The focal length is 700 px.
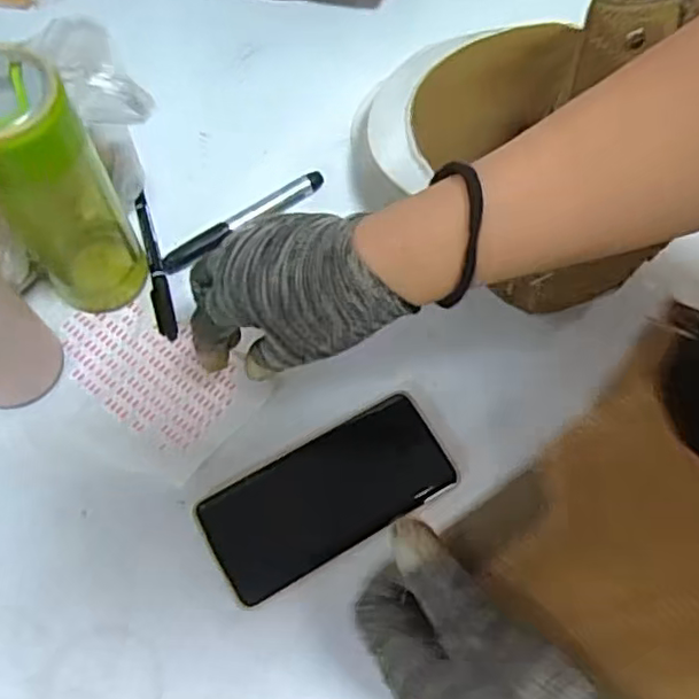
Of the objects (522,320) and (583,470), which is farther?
(522,320)

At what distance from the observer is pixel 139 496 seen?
45.8 centimetres

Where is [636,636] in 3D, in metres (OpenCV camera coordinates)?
(0.109, 0.109, 0.261)

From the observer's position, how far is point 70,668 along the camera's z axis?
0.42 metres

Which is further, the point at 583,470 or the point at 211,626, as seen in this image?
the point at 211,626

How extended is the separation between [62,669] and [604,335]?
1.363 ft

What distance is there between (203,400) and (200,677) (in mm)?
173

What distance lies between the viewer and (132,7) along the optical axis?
24.52 inches

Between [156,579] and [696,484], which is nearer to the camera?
[696,484]

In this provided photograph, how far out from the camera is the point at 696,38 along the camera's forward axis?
10.88 inches

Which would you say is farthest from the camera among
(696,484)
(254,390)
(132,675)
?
(254,390)

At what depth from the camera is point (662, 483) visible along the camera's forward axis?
24.9cm

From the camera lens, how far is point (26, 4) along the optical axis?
0.63 metres

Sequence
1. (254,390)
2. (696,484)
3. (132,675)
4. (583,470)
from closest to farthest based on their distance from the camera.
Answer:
(696,484)
(583,470)
(132,675)
(254,390)

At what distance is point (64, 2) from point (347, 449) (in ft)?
1.57

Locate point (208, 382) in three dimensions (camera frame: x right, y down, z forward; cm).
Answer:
(-9.7, 2.3, 48.4)

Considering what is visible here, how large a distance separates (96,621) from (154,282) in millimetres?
230

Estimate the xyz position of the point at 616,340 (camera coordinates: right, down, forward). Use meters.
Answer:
(0.193, -0.007, 0.497)

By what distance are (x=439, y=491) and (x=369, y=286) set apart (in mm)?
181

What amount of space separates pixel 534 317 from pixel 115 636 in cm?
35.1

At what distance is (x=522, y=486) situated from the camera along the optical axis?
293mm

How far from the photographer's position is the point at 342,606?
441mm

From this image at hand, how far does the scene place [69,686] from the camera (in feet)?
1.37
